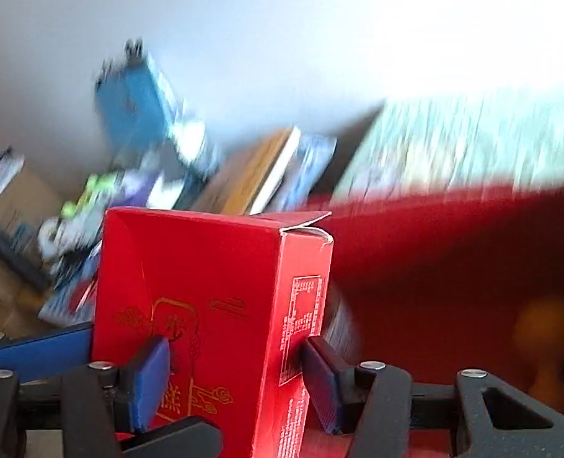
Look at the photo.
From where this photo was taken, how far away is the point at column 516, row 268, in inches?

11.6 in

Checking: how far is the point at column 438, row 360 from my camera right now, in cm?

33.3 cm

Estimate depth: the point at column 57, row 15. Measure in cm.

82.1 cm

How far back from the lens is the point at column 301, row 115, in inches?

30.0 in

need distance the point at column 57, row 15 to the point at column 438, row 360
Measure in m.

0.949 m

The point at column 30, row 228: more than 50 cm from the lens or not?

yes

